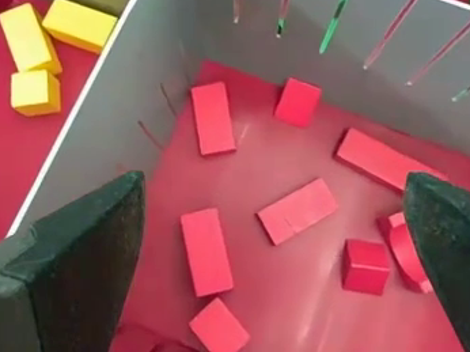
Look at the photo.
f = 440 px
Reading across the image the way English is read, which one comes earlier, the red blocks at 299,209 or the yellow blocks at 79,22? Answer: the yellow blocks
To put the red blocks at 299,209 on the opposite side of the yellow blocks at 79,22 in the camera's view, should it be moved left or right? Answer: left
